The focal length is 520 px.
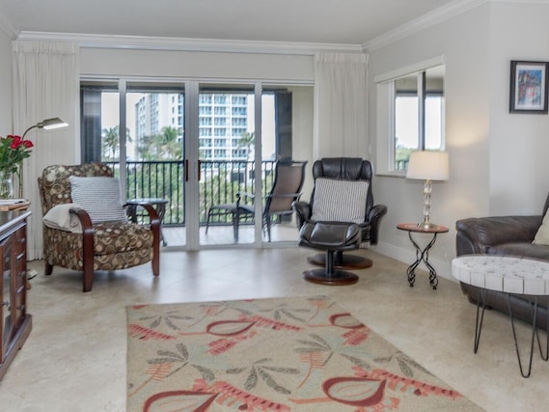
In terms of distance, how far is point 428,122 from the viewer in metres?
5.23

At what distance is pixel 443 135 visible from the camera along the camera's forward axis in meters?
4.88

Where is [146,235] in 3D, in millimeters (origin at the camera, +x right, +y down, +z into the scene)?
(-1095, 255, 4445)

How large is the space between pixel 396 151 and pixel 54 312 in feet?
12.9

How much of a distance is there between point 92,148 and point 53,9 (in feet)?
5.31

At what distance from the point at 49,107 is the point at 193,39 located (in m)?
1.71

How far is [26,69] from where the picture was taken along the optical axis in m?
5.44

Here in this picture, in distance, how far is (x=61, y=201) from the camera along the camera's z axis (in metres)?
4.70

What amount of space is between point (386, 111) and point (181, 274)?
3002 millimetres

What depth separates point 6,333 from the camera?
98.8 inches

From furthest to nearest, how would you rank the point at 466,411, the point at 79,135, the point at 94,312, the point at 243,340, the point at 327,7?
the point at 79,135 → the point at 327,7 → the point at 94,312 → the point at 243,340 → the point at 466,411

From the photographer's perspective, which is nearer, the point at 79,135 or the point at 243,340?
the point at 243,340

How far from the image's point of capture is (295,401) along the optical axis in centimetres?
222

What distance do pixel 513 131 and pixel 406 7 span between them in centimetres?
144

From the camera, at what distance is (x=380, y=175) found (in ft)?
19.5

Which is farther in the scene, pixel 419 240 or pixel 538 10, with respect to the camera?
pixel 419 240

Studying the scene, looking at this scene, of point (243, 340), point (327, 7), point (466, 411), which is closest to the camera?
point (466, 411)

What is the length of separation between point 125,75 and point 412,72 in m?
3.07

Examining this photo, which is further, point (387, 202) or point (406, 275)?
point (387, 202)

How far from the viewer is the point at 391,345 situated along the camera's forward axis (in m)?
2.89

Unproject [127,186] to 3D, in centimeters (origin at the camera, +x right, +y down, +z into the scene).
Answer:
(-166, -22, 591)

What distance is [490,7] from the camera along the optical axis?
4.09 metres

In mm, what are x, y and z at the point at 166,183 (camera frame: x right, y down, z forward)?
(-1247, -256, 6012)
